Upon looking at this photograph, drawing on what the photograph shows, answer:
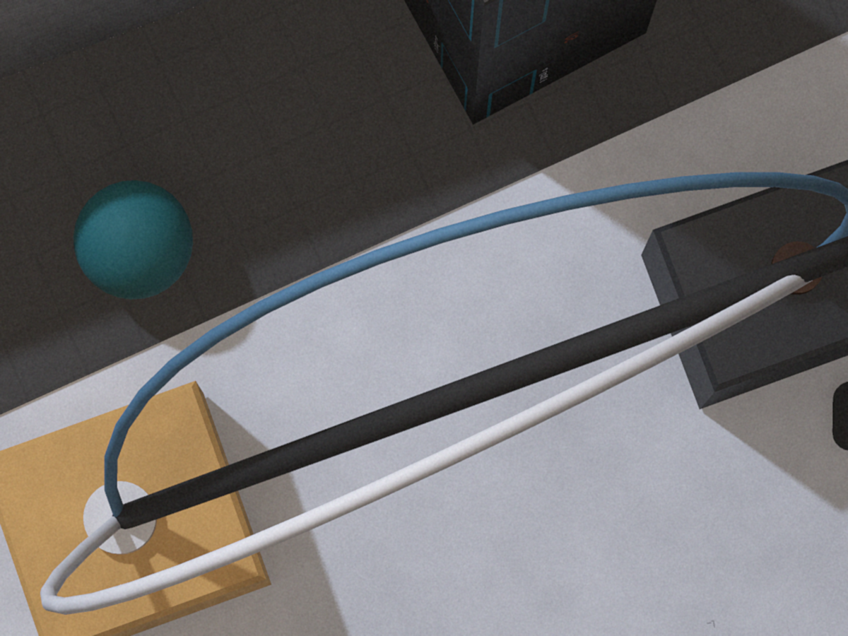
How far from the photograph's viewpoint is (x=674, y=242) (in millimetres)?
1024

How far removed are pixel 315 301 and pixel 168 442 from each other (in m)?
0.09

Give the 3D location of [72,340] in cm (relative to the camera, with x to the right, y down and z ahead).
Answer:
(-12.8, 0.8, 107.8)

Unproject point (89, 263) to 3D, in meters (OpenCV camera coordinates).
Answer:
(-0.119, -0.019, 1.048)

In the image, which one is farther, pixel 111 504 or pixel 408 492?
pixel 408 492

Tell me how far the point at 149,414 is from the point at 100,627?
7.6 centimetres

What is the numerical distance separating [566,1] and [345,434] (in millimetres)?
172

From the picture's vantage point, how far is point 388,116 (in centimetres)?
109.0

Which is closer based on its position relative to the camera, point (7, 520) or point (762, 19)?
point (7, 520)

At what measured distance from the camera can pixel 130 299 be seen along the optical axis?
1.06 meters

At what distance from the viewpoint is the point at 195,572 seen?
816 mm

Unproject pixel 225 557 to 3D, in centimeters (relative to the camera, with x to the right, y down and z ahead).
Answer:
(-5.5, 6.6, 81.0)

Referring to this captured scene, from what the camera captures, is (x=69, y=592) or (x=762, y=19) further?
(x=762, y=19)

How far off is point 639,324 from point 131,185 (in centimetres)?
26.1

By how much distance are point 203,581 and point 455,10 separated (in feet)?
0.71

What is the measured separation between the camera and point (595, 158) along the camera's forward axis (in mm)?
1089

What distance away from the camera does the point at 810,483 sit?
1072mm

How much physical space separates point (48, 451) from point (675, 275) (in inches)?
8.93

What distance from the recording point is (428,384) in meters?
1.08

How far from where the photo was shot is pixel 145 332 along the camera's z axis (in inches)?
42.46

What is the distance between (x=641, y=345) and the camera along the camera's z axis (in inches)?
42.49
